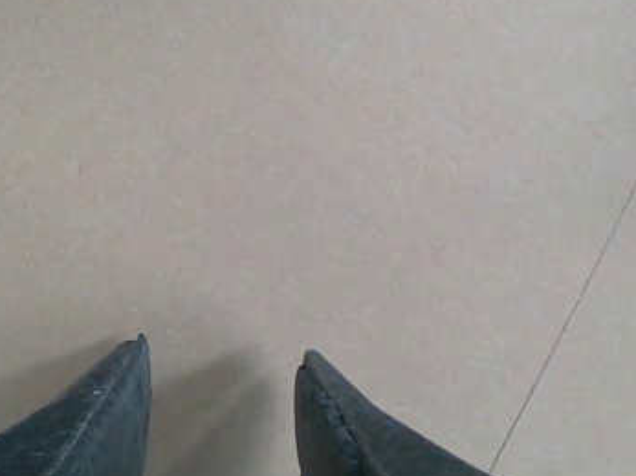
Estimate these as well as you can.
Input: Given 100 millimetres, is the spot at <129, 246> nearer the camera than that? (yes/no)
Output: no
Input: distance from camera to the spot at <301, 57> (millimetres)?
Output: 205 millimetres
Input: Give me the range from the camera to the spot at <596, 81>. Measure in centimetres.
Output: 26 centimetres
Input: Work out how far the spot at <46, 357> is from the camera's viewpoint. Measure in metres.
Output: 0.16 metres
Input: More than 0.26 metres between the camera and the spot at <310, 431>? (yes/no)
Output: no
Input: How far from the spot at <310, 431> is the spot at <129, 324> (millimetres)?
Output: 74 millimetres
